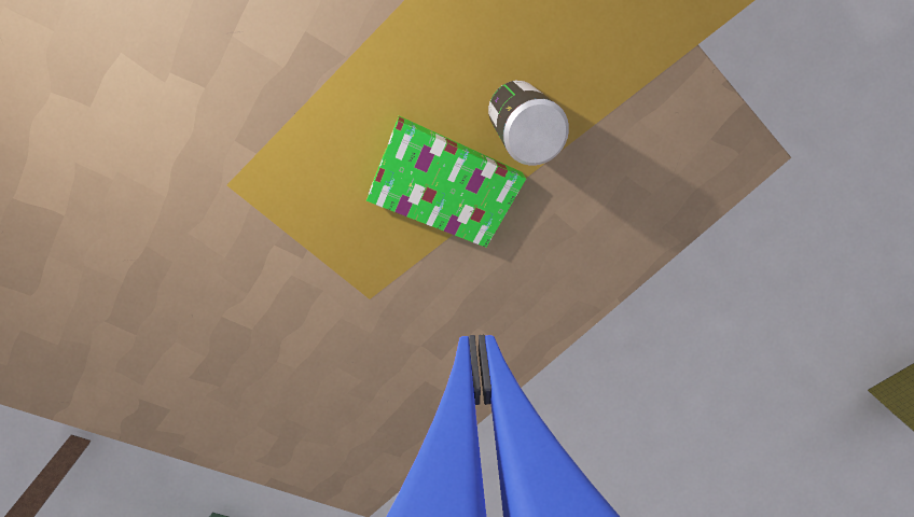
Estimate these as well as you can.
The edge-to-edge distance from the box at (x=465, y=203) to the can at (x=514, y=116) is 3.5 centimetres.
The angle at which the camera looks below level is 58°.
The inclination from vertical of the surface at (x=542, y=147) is 90°.
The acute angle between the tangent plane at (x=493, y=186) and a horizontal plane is 0°.
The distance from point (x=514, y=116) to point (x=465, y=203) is 16.6 centimetres.
